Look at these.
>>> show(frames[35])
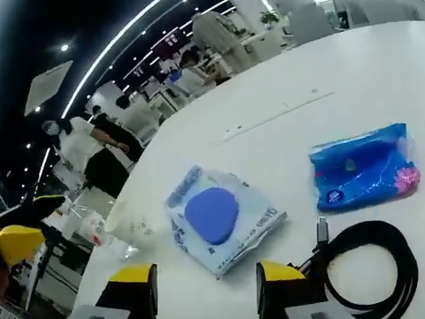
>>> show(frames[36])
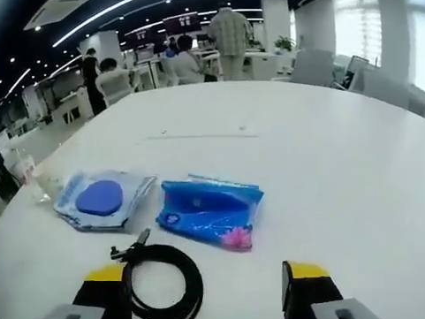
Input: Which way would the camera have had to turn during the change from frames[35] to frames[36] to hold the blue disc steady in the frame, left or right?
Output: left
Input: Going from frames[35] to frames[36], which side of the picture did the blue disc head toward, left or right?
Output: left
